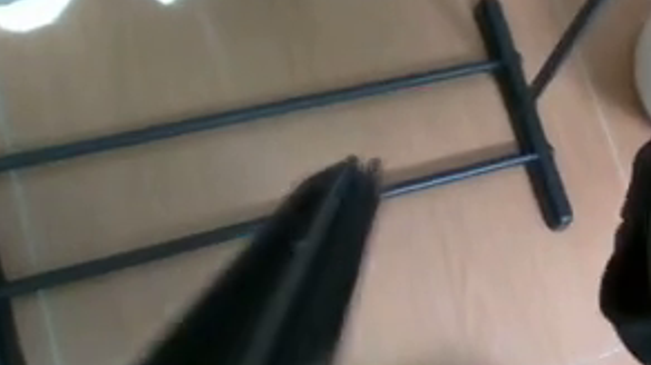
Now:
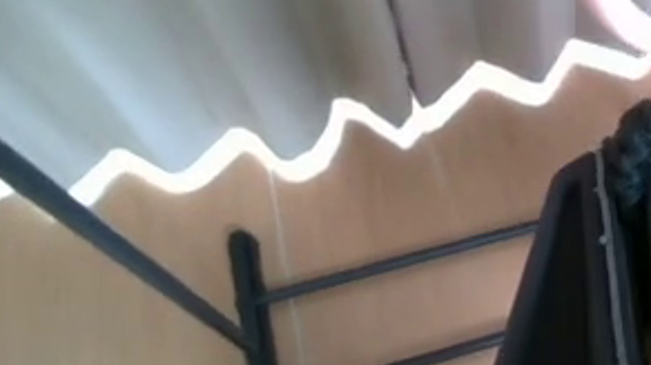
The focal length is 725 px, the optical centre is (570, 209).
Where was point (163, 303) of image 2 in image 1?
out of view
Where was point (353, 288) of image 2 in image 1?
[97, 161]
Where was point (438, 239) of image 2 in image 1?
[205, 110]
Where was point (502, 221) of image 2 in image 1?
[284, 93]
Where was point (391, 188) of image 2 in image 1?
[145, 47]
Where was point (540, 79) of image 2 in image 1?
out of view
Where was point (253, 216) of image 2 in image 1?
out of view
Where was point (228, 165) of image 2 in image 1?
out of view
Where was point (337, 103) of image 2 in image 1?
out of view
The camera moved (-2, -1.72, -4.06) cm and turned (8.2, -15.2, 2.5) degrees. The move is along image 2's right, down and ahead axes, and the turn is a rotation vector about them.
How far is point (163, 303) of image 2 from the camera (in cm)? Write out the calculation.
In image 1: out of view, so can't triangulate
Depth ~ 110.3 cm
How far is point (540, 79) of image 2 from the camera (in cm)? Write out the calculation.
In image 1: out of view, so can't triangulate
Depth ~ 125.2 cm
